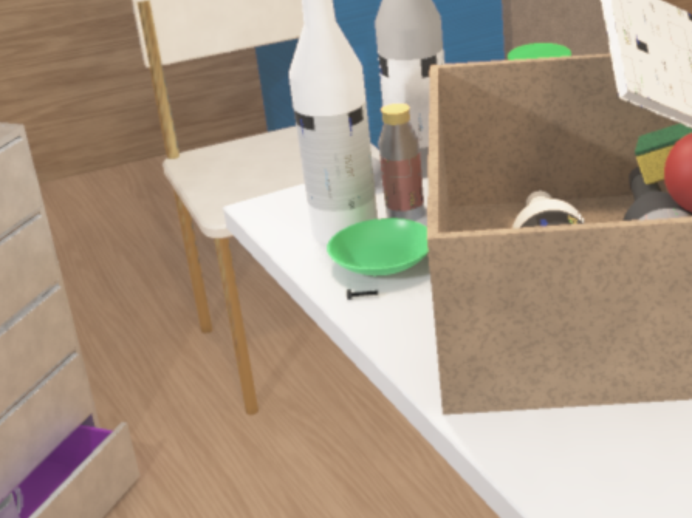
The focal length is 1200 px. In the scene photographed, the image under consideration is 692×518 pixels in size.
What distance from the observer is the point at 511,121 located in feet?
4.261

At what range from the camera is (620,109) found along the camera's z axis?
4.208ft

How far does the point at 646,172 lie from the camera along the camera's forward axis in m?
1.215

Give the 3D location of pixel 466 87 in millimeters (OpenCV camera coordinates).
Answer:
(130, -185, 1284)

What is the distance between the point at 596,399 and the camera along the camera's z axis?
0.997m

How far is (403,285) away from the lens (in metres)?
1.216

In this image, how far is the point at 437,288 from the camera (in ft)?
3.134

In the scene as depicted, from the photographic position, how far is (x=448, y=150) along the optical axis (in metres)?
1.321

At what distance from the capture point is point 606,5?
1.118 metres

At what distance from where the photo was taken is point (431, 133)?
1.118m

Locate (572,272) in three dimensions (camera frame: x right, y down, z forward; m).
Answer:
(0.179, 0.011, 0.940)

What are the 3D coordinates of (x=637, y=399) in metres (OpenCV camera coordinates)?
(0.245, 0.119, 0.995)
